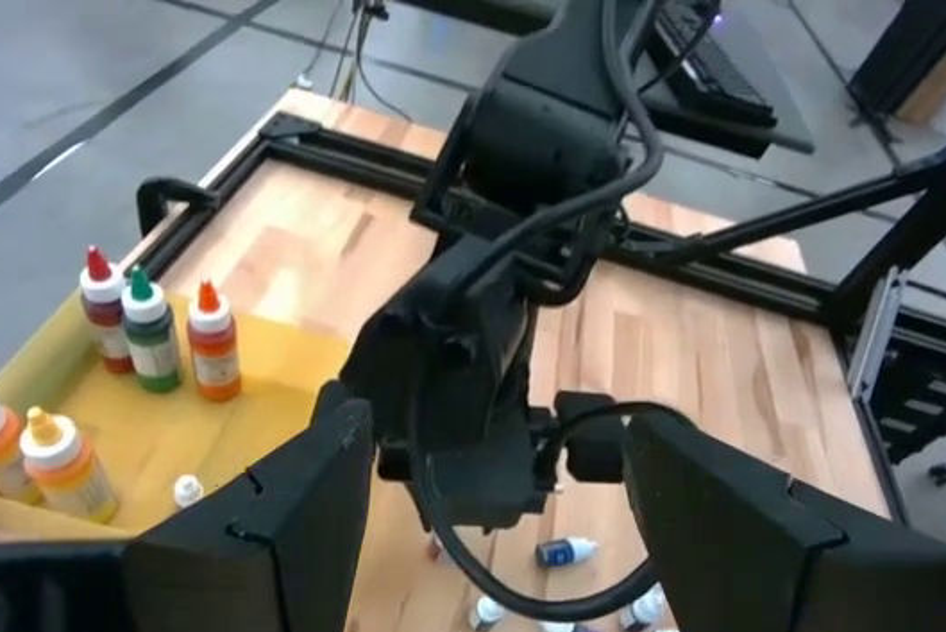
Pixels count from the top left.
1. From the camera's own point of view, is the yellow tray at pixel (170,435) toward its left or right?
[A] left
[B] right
A
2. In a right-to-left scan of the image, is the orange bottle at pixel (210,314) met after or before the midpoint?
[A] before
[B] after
B
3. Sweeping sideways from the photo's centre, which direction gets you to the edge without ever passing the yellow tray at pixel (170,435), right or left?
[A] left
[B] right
B
